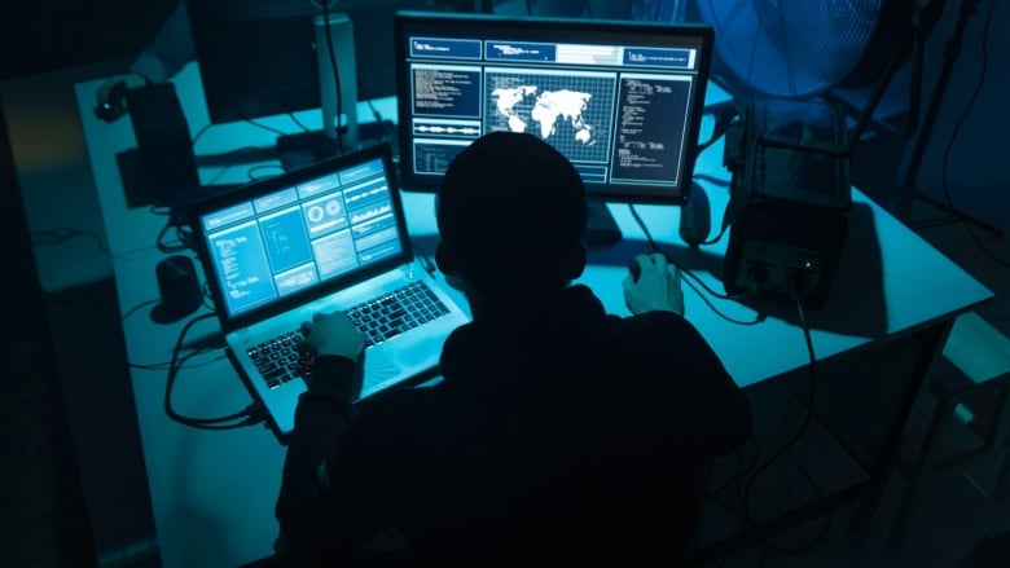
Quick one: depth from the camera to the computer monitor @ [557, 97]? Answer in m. 2.13
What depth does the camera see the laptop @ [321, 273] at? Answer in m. 2.08
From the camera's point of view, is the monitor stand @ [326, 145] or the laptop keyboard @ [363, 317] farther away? monitor stand
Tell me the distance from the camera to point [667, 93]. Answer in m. 2.12
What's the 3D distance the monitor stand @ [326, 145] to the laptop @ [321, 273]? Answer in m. 0.50
